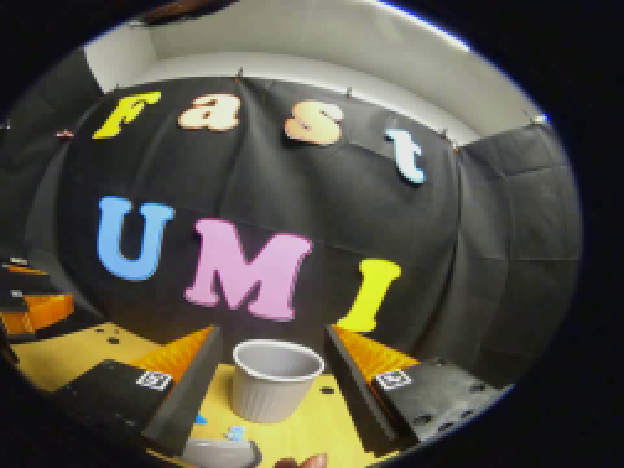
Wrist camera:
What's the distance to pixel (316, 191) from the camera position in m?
0.556 metres
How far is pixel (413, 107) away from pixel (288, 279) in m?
0.999 metres
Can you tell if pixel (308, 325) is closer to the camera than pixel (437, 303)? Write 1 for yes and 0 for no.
1
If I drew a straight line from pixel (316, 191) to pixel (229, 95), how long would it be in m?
0.493 metres
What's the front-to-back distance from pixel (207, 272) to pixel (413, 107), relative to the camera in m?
0.221 metres
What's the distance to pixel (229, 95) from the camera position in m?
0.520 metres
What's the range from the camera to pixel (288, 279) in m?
0.540 metres
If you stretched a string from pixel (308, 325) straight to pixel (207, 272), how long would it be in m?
0.341 metres
